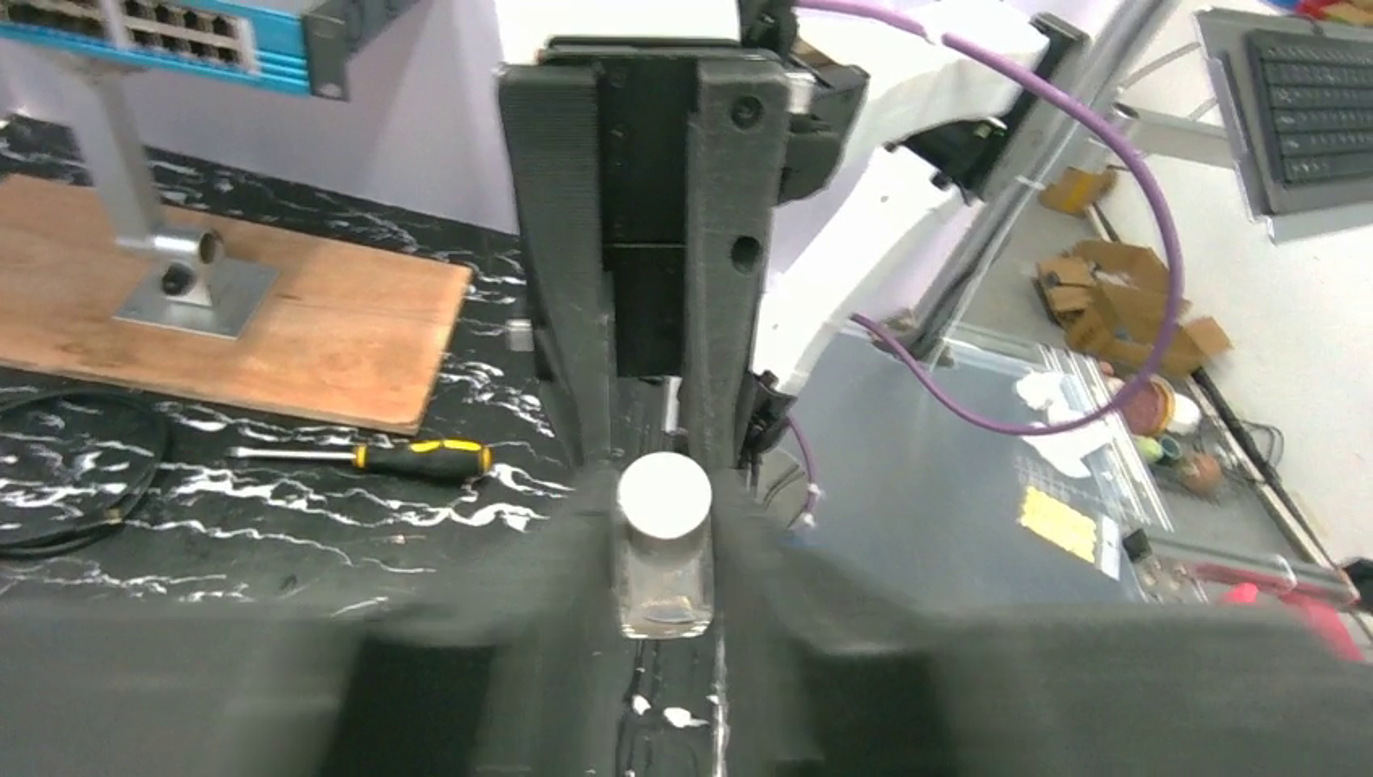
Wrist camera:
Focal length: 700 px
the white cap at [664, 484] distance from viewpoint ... 12.3 centimeters
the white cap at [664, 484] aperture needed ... 1.6 centimeters
